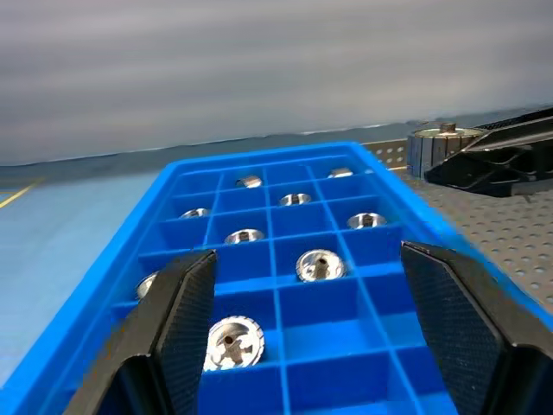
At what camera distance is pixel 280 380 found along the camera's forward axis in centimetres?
15.9

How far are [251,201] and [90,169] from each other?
451 millimetres

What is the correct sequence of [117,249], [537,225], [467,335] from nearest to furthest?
[467,335], [117,249], [537,225]

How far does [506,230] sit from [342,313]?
0.752ft

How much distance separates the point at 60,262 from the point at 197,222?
0.186 meters

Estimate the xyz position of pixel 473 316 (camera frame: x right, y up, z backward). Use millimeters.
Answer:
(39, -21, -67)

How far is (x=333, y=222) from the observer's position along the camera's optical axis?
0.940 ft

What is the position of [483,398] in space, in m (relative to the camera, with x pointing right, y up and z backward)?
(0.039, -0.036, -0.064)

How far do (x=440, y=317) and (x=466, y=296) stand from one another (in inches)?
0.51

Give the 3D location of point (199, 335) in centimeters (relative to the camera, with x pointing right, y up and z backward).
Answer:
(-1.8, -3.0, -8.1)

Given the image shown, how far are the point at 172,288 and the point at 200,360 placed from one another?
20 millimetres

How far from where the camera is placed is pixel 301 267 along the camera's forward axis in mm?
253

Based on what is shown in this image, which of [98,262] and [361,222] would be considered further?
[361,222]

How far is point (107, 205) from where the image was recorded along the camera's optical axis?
20.08 inches

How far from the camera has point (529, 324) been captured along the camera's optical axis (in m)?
0.062

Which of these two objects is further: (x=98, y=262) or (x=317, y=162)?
(x=317, y=162)

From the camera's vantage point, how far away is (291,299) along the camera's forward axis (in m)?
0.219

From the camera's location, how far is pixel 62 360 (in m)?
0.163

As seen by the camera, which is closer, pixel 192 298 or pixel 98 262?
pixel 192 298

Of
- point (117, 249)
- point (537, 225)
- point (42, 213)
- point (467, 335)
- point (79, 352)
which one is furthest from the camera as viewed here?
point (42, 213)

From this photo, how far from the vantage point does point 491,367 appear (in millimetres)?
62

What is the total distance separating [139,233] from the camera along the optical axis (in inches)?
11.07

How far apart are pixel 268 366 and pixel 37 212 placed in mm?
504
